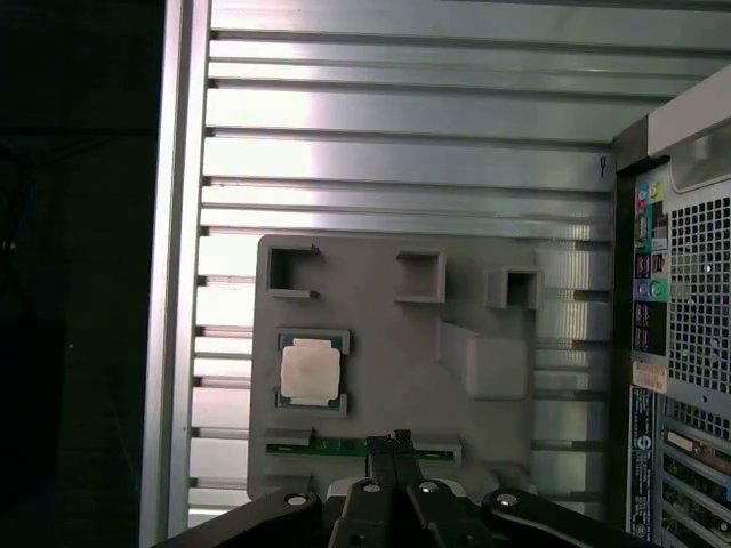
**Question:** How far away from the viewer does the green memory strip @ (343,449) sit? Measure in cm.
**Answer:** From where the picture was taken, the green memory strip @ (343,449) is about 33.2 centimeters away.

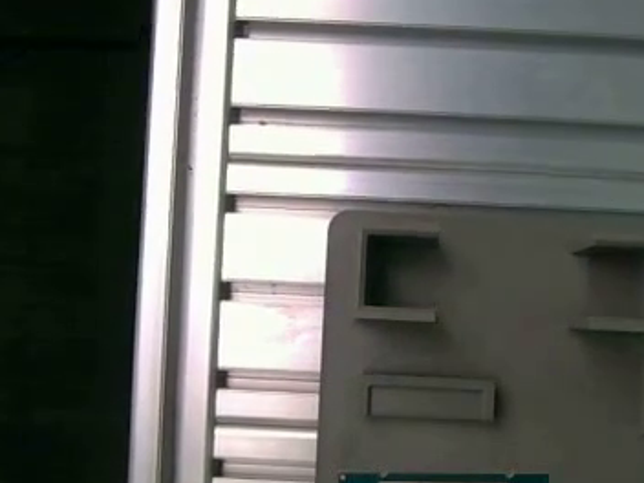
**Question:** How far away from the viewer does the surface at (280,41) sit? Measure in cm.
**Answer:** From where the picture was taken, the surface at (280,41) is about 34.2 centimeters away.

